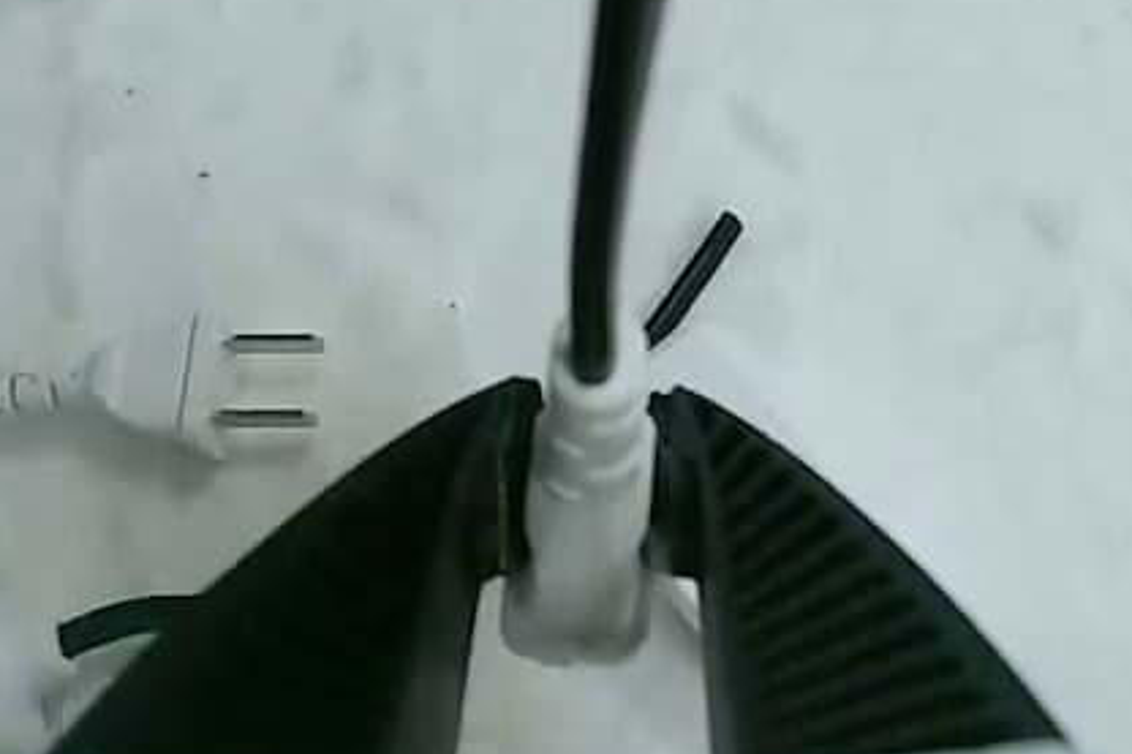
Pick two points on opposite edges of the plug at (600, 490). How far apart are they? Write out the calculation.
Physical size: about 1.3 cm
Edges: (530, 480), (651, 498)
Apparent size = sqrt((651 - 530)^2 + (498 - 480)^2) = 122 px
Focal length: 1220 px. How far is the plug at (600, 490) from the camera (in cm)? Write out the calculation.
Distance = focal length * physical size / apparent size = 1220 * 1.3 / 122 = 13.0 cm
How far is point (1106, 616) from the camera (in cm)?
17.2
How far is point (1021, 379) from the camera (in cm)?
18.8
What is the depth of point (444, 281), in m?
0.206
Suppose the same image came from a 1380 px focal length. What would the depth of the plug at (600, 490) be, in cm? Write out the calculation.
Distance = focal length * physical size / apparent size = 1380 * 1.3 / 122 = 14.7 cm
